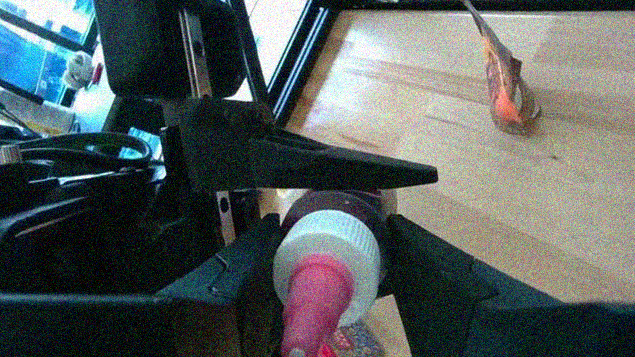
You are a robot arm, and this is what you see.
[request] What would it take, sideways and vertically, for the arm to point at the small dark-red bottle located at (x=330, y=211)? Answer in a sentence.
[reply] To line the gripper up with the small dark-red bottle located at (x=330, y=211), it should move 2 mm to the left and 14 mm up.
